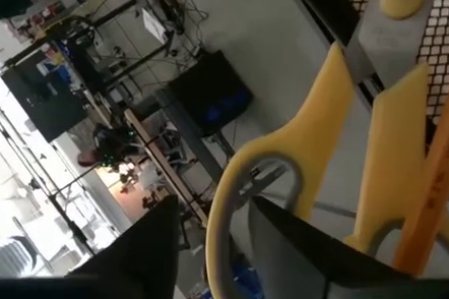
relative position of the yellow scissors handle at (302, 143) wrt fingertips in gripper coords Right by 26 millimetres / up by 23 millimetres / back by 0 millimetres
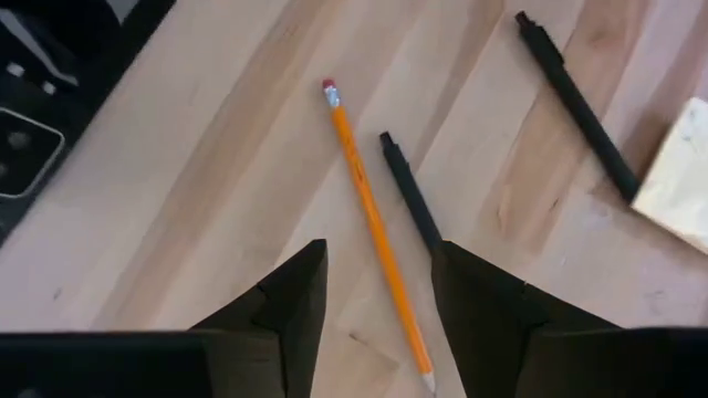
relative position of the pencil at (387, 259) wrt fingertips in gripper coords Right by 9 millimetres / down by 50 millimetres / forward by 83 millimetres
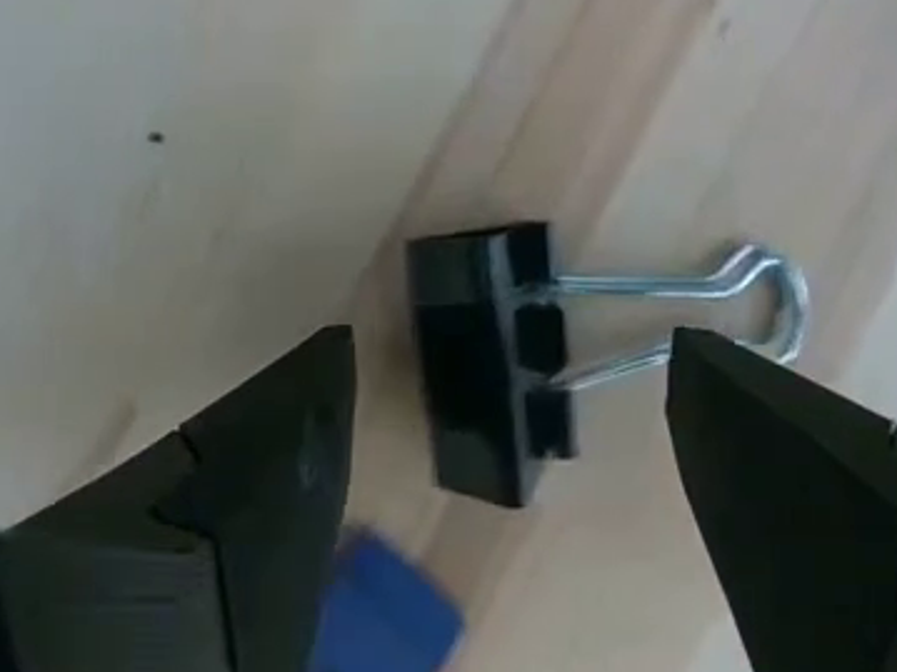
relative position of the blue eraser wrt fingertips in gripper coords Left by 18 millimetres / down by 31 millimetres / back by 14 millimetres
